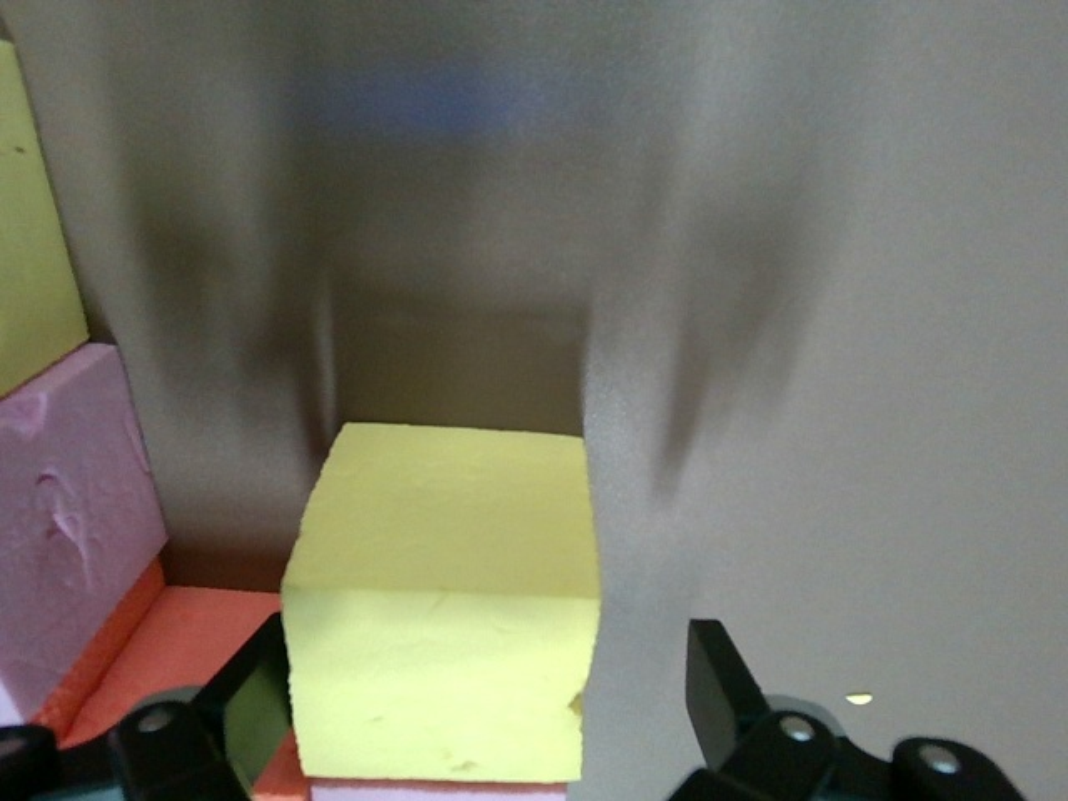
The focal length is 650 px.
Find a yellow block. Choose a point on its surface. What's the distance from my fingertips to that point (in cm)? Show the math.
Where the fingertips would meet: at (498, 652), depth ≈ 16.4 cm
Yellow block: at (444, 584), depth ≈ 11.8 cm
Ahead = object depth - fingertip depth = 11.8 - 16.4 = -4.6 cm
Right of the fingertips ≈ -0.7 cm
Down from the fingertips ≈ -3.0 cm
Straight-line distance = √(ahead² + right² + down²) = √((-4.6)² + (-0.7)² + (-3.0)²) = 5.5 cm
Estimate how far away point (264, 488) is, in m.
0.18
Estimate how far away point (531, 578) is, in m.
0.12
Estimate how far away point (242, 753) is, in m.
0.12
